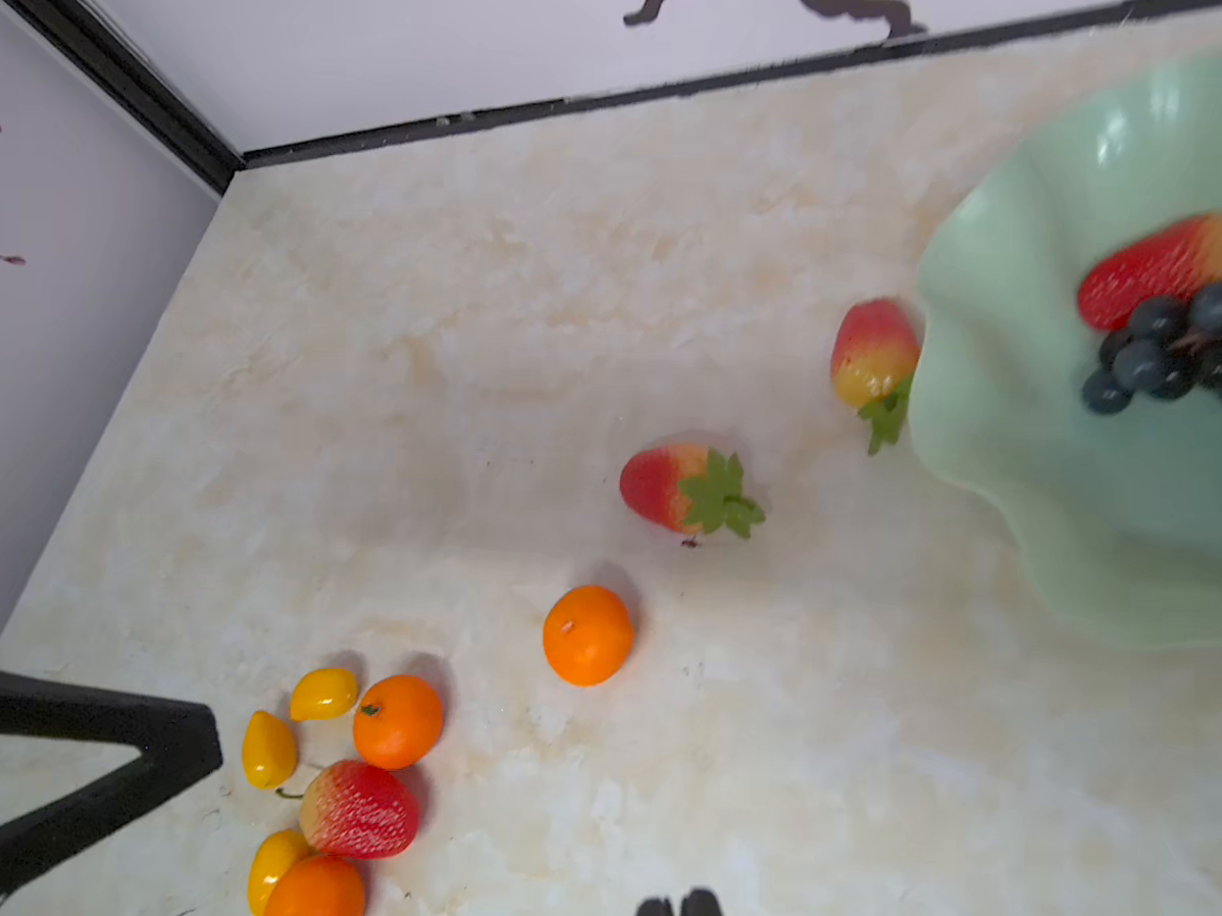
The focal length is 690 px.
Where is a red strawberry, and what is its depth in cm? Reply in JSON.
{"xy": [361, 811], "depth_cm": 31.9}
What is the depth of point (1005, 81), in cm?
36.9
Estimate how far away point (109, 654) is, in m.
0.463
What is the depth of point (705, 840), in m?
0.287
